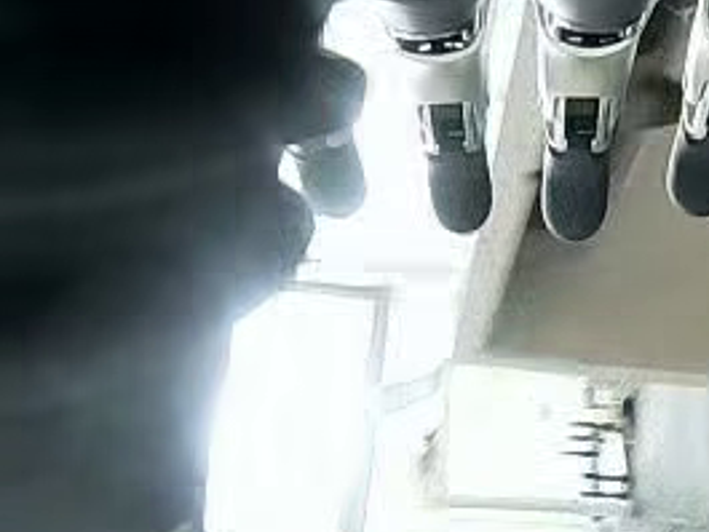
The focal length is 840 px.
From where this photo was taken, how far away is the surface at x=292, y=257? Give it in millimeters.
87 mm
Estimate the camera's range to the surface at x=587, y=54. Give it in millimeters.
165 mm
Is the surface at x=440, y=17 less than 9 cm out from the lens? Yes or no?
no
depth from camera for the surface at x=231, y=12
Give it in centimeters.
6.8 cm
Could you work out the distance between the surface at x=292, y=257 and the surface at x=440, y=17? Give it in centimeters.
8.0 cm
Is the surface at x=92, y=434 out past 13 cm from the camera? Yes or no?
no
